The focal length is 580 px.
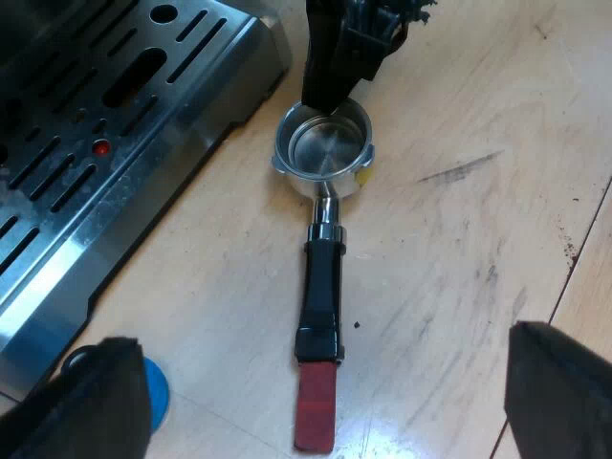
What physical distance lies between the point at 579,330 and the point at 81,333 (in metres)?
0.302

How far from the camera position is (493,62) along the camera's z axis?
1.511 feet

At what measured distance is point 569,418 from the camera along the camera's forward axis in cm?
9.5

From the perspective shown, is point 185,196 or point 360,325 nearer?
point 360,325

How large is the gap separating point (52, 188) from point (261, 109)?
16.5 cm

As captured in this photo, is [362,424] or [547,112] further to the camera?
[547,112]

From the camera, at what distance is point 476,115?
1.427 ft

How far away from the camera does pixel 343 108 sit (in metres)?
0.372

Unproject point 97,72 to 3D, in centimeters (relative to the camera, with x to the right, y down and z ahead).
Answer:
(-14.0, -11.1, 37.8)

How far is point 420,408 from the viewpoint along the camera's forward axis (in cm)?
33.3

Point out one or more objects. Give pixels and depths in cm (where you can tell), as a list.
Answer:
- dark handle (319, 287): 33.9 cm
- blue tamper (156, 392)
- machine (239, 68): 38.9 cm

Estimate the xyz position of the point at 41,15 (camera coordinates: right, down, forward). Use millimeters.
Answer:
(-179, -150, 385)

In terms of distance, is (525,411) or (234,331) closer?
(525,411)

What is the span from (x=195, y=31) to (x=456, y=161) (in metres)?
0.201

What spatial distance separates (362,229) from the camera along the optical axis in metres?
0.388

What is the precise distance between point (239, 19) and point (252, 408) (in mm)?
256

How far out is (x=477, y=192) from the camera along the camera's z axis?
0.403 meters

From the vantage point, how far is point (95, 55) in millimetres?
384
